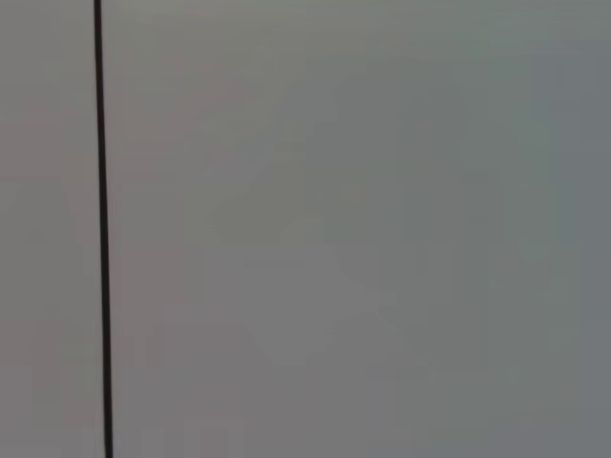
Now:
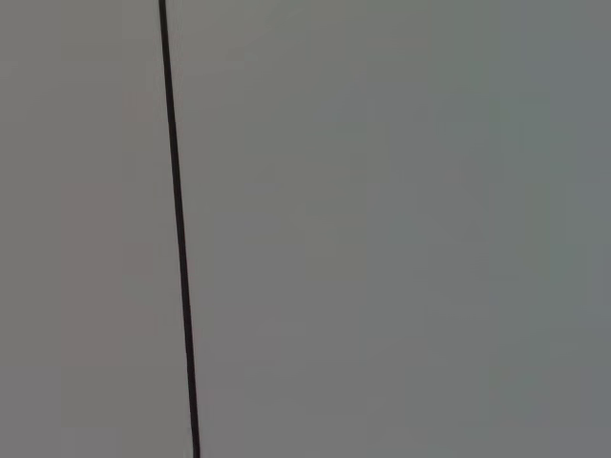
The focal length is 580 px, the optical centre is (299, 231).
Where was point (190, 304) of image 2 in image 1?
[110, 394]
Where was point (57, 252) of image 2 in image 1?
out of view
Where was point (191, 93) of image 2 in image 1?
[123, 172]
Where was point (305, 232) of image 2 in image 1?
[237, 316]
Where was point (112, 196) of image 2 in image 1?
[32, 276]
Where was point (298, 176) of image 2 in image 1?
[231, 259]
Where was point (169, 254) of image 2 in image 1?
[90, 339]
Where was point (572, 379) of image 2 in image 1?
out of view
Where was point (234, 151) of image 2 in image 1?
[165, 231]
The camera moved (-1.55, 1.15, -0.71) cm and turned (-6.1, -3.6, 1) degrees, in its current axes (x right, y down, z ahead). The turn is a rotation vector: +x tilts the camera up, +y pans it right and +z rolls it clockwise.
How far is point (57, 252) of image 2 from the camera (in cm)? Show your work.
Match in image 1: out of view, so can't triangulate
Depth by eye ≈ 30.9 cm
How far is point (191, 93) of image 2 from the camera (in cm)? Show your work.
Match in image 1: (123, 172)
Lens distortion: small
Corrected for the turn = (123, 172) rotated by (6.1, 3.6, -1) degrees = (158, 113)
Shift in x = 158 − 191 = -33 px
Pixels from centre = 158 − 299 = -141 px
Depth = (focal length × move right − pixels from centre × move ahead) ÷ shift = (580 × (-1.55) − (-141) × (-0.71)) ÷ (-33) = (-899 − 100.11) ÷ (-33) = -999.11 ÷ (-33) = 30.3 cm
